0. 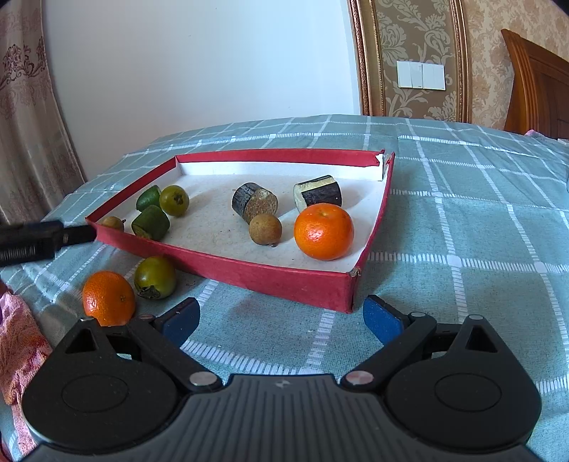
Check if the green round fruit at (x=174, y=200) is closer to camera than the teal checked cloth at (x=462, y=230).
no
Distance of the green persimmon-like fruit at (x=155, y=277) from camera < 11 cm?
no
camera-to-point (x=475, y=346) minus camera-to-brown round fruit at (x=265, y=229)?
-14.3 cm, approximately.
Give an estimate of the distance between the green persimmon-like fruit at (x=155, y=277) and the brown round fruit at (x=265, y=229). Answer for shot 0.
Best guess: 9.3 cm.
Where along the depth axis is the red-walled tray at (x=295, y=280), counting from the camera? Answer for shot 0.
That's 15.1 cm.
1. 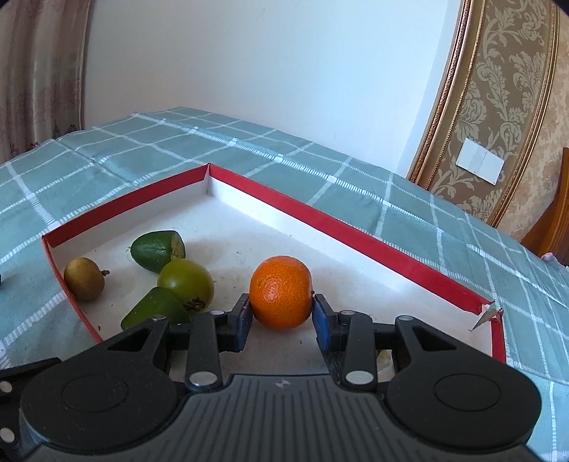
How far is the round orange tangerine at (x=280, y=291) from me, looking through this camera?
I'd estimate 12.6 cm.
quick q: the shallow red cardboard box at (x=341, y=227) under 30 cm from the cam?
yes
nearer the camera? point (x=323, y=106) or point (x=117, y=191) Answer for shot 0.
Point (x=117, y=191) is nearer the lens.
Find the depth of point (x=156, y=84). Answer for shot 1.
Somewhere near 72.6 cm.
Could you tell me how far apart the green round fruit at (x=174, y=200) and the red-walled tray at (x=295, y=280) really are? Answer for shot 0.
Somewhere around 18.9 cm.
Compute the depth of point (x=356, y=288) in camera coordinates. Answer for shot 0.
Estimated at 16.0 cm.
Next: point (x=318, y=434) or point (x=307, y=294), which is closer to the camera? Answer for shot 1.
Pretty sure it's point (x=318, y=434).
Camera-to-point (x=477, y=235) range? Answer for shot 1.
It's 38.0 cm away.
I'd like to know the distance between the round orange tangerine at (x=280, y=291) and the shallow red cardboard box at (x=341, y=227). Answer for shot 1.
Close to 11.8 cm.
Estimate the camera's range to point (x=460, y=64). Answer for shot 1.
It's about 47.1 cm away.
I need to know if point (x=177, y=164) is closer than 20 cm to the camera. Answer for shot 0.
no
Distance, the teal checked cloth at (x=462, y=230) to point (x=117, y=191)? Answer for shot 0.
Approximately 52.5 cm.
